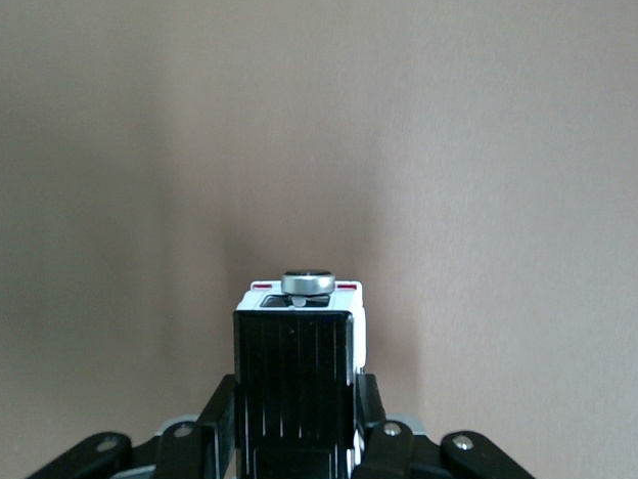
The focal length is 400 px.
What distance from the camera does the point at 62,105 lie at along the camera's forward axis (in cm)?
19.0

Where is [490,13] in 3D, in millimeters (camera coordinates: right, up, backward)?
(73, 96, -168)

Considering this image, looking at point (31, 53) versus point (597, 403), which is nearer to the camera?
point (597, 403)

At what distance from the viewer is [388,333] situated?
0.176 meters

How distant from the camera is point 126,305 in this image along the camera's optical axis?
189 millimetres

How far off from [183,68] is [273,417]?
155 mm

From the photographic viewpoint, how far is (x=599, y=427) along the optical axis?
0.167 m

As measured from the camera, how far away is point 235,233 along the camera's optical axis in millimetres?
182

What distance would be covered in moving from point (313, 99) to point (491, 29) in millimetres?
81

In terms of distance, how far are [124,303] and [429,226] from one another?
5.79 inches

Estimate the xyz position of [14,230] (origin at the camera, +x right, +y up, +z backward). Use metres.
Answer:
(-0.149, 0.004, -0.194)

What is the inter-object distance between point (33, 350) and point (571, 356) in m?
0.252

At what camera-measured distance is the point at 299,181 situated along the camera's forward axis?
0.586 ft

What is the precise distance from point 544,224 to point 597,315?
4.5 cm

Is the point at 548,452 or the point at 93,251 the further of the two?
the point at 93,251

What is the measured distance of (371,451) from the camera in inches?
4.01

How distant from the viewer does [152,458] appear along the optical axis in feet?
0.359

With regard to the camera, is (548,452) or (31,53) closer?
(548,452)

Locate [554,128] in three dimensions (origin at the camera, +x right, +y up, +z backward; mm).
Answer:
(100, 47, -167)

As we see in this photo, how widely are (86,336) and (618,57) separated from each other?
0.269 meters

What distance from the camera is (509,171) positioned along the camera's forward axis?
0.169 meters
